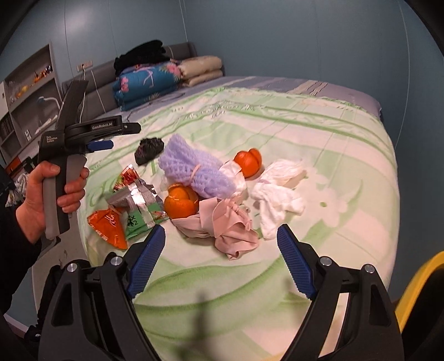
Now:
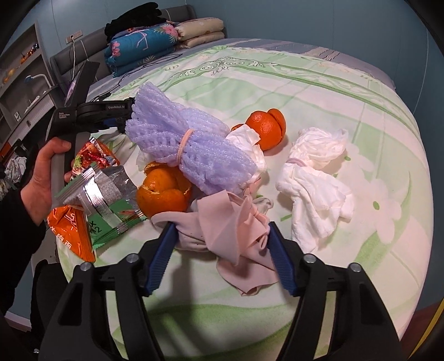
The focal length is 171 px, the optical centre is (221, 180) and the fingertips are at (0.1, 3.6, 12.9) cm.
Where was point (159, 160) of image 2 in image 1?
[178, 180]
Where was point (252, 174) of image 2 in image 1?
[235, 190]
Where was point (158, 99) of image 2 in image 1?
[182, 144]
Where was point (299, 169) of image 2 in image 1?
[264, 185]
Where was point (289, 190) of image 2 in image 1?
[256, 197]
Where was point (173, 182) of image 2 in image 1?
[186, 195]
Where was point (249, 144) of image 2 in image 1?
[233, 173]
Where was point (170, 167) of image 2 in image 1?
[184, 186]
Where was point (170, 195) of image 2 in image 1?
[186, 201]
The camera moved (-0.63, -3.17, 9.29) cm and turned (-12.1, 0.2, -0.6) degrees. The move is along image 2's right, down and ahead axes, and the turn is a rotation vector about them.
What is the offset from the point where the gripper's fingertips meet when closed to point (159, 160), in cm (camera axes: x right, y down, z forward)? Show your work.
Match in image 1: (178, 180)
Lens distortion: too large to triangulate
Estimated depth ≈ 13.9 cm
Right of the camera ≈ -5.4 cm
Down from the camera ≈ -1.8 cm
Offset = (right, down, depth) − fingertips = (-5.4, -1.8, 13.9) − (0.1, 3.6, 12.9) = (-5.5, -5.4, 1.0) cm
Between the fingers? no
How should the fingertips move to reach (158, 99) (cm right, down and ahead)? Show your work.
Match in image 1: (182, 144)
Lens distortion: too large to triangulate
Estimated depth ≈ 13.1 cm
Right of the camera ≈ -5.6 cm
Down from the camera ≈ -7.1 cm
Offset = (right, down, depth) − fingertips = (-5.6, -7.1, 13.1) − (0.1, 3.6, 12.9) = (-5.7, -10.7, 0.2) cm
Between the fingers? no
